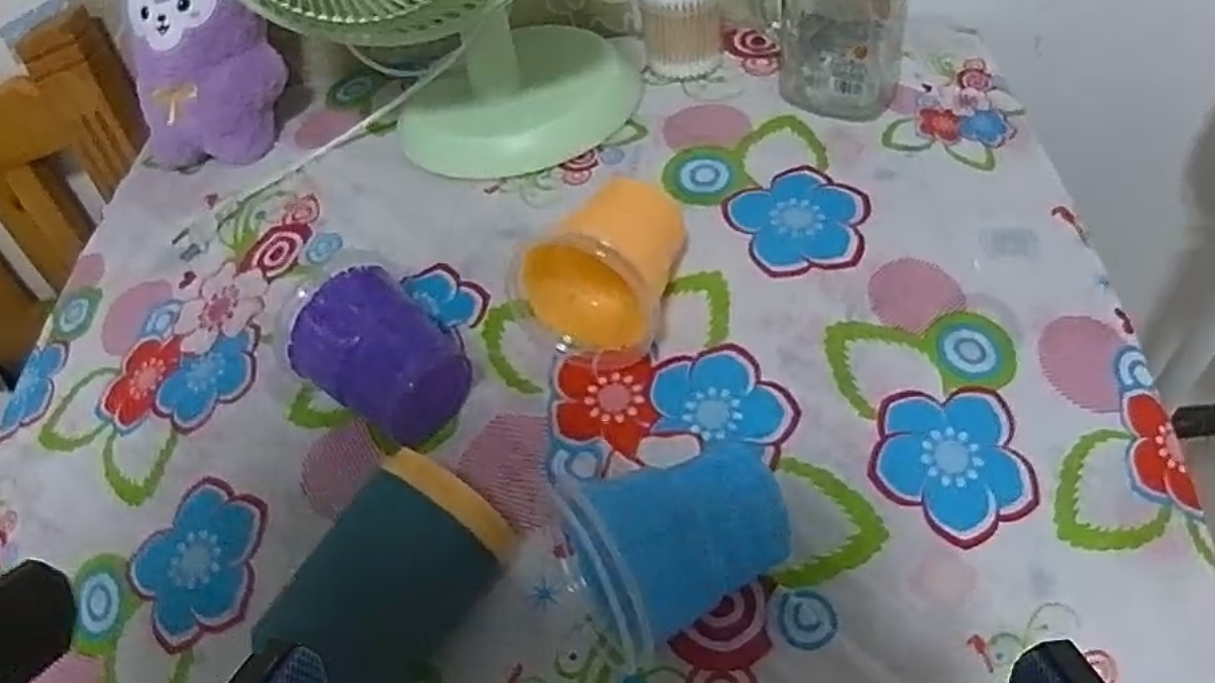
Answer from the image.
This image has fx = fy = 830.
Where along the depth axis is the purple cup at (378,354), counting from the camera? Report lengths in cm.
35.7 centimeters
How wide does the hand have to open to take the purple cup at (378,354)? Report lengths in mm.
61 millimeters
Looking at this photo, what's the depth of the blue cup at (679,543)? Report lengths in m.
0.287 meters
